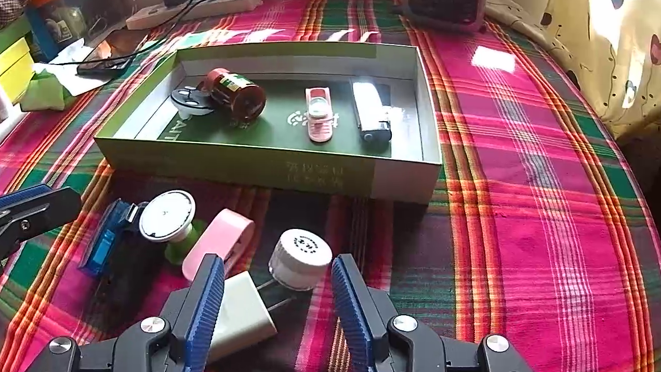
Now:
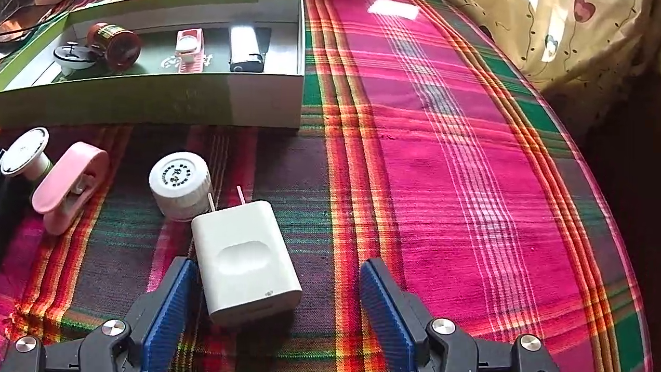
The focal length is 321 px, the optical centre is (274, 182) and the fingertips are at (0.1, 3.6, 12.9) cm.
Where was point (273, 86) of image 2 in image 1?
[415, 172]
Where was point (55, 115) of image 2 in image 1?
[179, 166]
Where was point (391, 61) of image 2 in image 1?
[499, 127]
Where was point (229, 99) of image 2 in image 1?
[371, 179]
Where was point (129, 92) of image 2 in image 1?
[268, 160]
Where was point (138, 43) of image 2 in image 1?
[263, 97]
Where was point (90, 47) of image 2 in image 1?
[208, 91]
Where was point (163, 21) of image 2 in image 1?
[280, 69]
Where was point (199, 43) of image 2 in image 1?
[329, 107]
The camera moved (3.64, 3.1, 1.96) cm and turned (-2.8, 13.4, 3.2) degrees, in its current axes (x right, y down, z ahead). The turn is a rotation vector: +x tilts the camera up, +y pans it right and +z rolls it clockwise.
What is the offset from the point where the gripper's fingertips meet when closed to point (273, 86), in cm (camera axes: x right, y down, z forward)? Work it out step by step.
Match in image 1: (415, 172)
Lens distortion: small
Corrected for the turn = (415, 172) rotated by (2.8, -13.4, -3.2) degrees = (332, 152)
Shift in y = 152 - 86 = 66 px
Pixels from centre = 152 - 182 = -30 px
Depth = (focal length * move down - pixels from centre * move ahead) / shift = (321 * 3.1 - (-30) * 1.96) / 66 = (995.1 - (-58.8)) / 66 = 1053.9 / 66 = 16.0 cm
Right of the camera: about -0.1 cm
Down from the camera: about -4.9 cm
From the fingertips = (right, down, depth) - fingertips = (-0.1, -4.9, 16.0) - (0.1, 3.6, 12.9) = (-0.2, -8.5, 3.1) cm
Between the fingers? no
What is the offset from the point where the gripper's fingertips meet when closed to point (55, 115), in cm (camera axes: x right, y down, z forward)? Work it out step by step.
Match in image 1: (179, 166)
Lens distortion: too large to triangulate
Depth: about 17.5 cm
Right of the camera: about -14.8 cm
Down from the camera: about -4.5 cm
From the fingertips = (right, down, depth) - fingertips = (-14.8, -4.5, 17.5) - (0.1, 3.6, 12.9) = (-14.9, -8.1, 4.6) cm
Between the fingers? no
